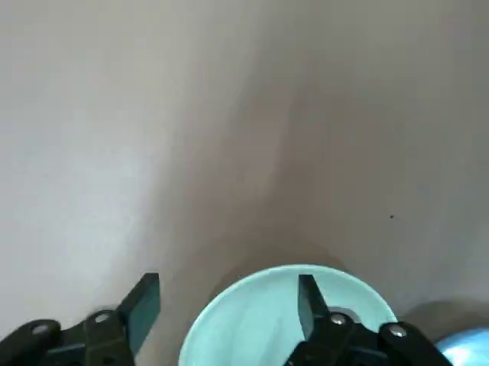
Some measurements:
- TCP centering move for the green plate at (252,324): 1 centimetre to the right, 9 centimetres down
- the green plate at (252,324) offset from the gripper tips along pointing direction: 11 centimetres
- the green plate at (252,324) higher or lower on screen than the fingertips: lower
